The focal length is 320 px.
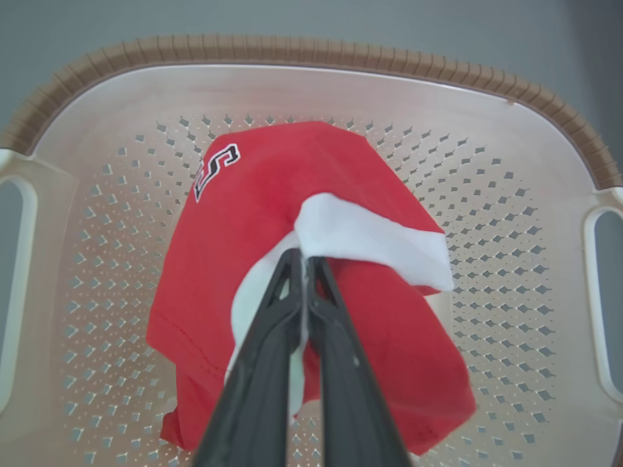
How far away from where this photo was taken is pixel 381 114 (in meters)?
0.211

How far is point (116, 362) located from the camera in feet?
0.621

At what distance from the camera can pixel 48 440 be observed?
0.426ft

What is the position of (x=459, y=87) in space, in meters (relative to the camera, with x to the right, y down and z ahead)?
(0.086, -0.085, 0.186)

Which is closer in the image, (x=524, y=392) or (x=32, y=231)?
(x=32, y=231)

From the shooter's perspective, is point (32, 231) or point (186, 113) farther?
point (186, 113)

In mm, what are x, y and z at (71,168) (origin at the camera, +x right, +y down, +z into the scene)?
(-124, -34, 157)

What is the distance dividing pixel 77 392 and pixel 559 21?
582mm

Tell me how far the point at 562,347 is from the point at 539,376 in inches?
0.88

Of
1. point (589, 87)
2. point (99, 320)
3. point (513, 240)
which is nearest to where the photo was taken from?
point (99, 320)

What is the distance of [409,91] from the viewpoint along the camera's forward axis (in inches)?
7.56

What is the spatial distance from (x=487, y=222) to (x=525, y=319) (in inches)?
2.87

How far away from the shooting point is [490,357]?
22.1 centimetres

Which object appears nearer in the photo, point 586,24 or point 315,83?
point 315,83

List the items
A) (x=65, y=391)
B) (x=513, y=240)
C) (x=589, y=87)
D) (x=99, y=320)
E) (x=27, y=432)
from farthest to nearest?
(x=589, y=87), (x=513, y=240), (x=99, y=320), (x=65, y=391), (x=27, y=432)

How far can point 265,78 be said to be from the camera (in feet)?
0.599

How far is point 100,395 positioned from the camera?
167mm

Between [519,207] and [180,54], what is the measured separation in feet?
0.744

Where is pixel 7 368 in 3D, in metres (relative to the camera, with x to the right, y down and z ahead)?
(-0.129, 0.057, 0.121)

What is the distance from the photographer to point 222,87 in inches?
7.33

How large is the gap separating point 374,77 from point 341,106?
2.9cm

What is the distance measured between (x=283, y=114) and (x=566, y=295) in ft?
0.678

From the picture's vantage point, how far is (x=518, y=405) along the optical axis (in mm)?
188
